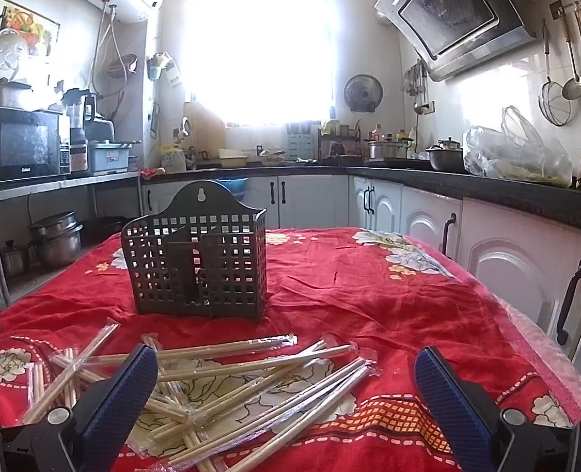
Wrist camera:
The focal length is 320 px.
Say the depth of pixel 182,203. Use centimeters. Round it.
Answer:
approx. 41 cm
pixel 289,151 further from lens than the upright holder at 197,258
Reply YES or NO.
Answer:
YES
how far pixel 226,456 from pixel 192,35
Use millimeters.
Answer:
approx. 2752 mm
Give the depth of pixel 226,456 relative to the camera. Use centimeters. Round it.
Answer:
approx. 17 cm
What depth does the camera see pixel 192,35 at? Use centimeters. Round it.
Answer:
approx. 212 cm
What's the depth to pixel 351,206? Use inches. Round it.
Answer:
approx. 70 in
